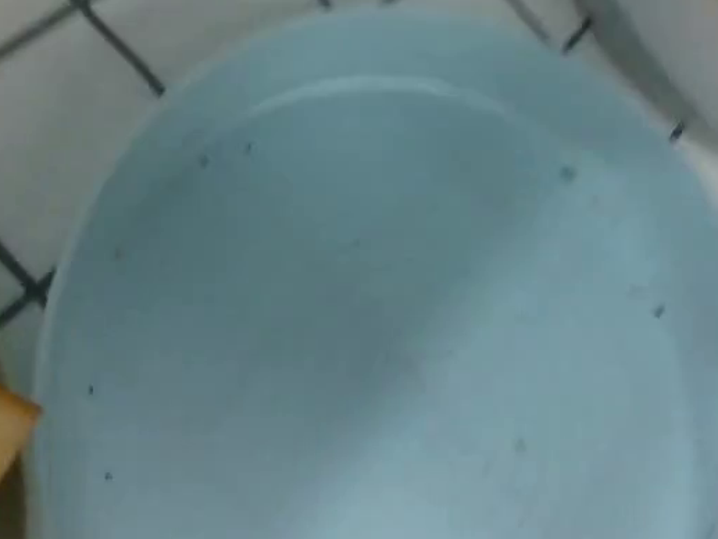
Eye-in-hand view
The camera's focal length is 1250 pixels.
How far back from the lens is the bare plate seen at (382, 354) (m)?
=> 0.284
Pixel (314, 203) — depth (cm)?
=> 28.3
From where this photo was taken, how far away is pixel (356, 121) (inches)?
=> 11.6
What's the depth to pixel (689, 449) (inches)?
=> 12.6
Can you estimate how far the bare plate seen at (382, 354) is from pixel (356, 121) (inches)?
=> 2.2
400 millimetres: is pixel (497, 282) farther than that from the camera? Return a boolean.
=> false
